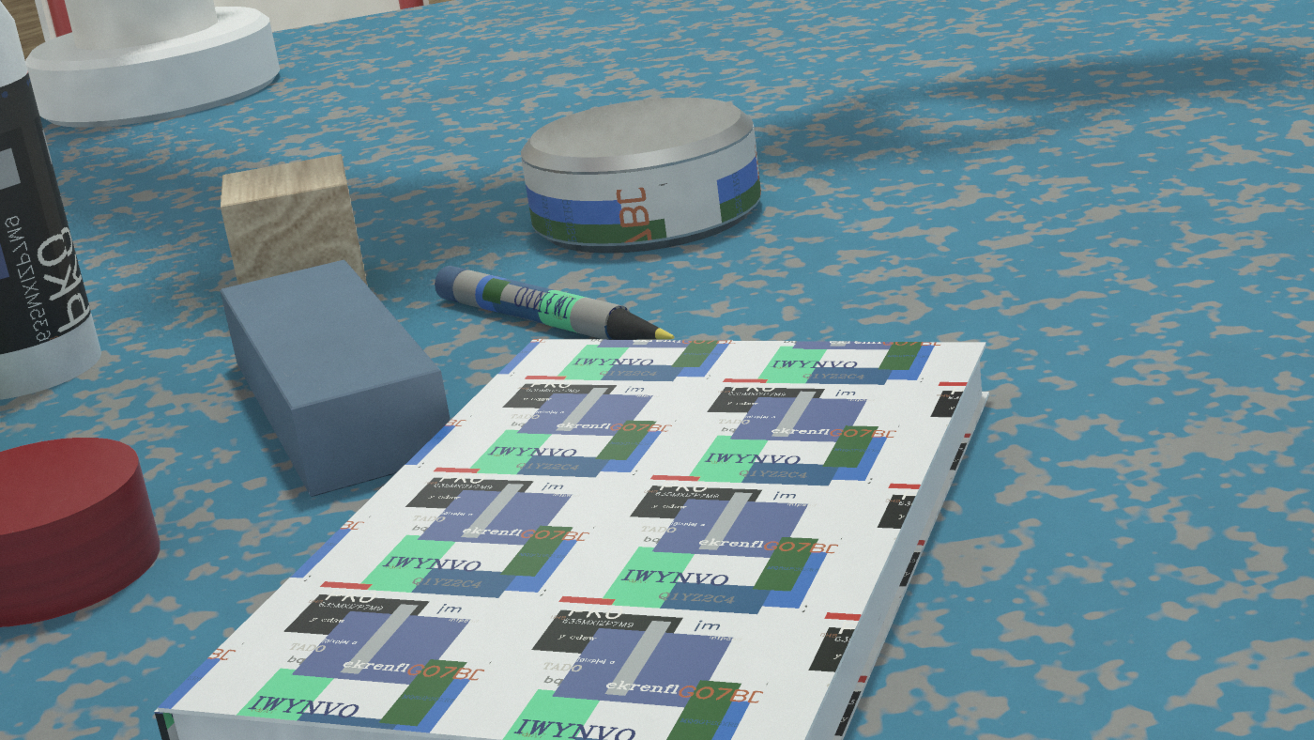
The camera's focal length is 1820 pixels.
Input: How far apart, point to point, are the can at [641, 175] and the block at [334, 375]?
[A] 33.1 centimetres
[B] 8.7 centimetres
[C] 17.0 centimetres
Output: C
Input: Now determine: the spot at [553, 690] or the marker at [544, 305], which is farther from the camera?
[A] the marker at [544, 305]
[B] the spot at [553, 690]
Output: A
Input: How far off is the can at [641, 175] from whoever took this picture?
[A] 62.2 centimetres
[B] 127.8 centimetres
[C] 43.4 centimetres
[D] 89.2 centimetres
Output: A
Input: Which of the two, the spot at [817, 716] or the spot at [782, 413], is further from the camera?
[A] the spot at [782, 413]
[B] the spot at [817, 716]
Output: A
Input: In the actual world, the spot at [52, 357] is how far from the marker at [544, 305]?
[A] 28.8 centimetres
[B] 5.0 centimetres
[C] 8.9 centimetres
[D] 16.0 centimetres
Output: D
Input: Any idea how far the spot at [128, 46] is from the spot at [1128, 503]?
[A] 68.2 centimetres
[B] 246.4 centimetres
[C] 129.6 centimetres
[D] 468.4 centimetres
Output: A
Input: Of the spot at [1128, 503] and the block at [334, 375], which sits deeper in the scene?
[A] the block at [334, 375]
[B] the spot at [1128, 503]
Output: A
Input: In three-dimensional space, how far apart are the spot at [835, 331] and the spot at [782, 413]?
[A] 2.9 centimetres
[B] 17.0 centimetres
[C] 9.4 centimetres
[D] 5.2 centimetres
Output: C
